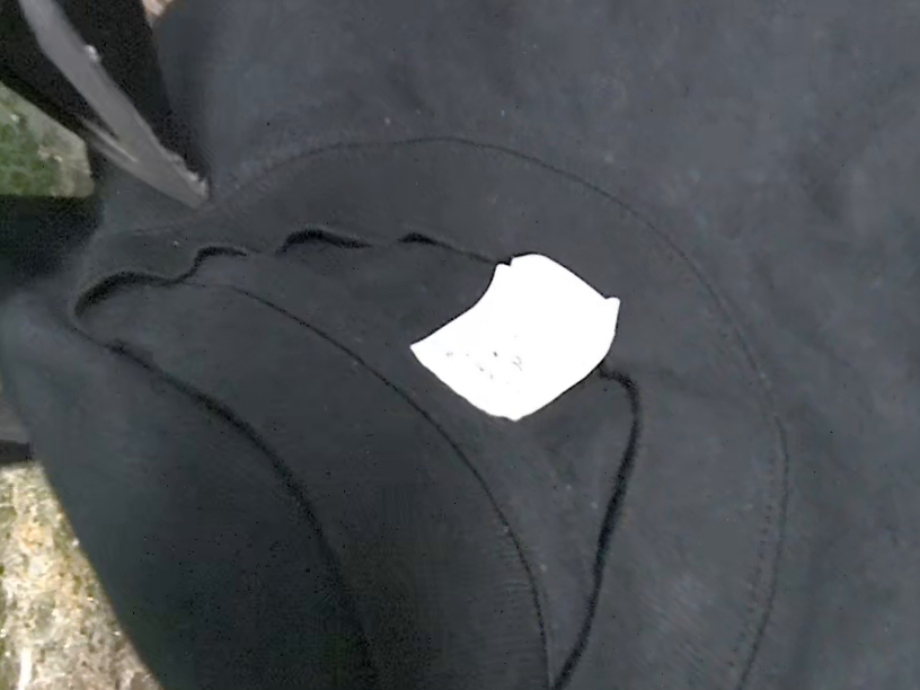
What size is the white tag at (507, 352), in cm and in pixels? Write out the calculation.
Real span ≈ 3.4 cm
Opposite edges: (461, 396), (584, 281)
Apparent span = sqrt((584 - 461)^2 + (396 - 281)^2) = 168 px
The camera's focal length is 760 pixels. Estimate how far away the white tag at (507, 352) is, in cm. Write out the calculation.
Distance = focal length * real span / apparent span = 760 * 3.4 / 168 = 15.4 cm
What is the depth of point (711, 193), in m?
0.154
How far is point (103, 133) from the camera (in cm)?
15.3
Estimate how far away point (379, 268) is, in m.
0.169
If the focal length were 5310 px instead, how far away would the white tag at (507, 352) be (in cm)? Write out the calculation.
Distance = focal length * real span / apparent span = 5310 * 3.4 / 168 = 107.5 cm
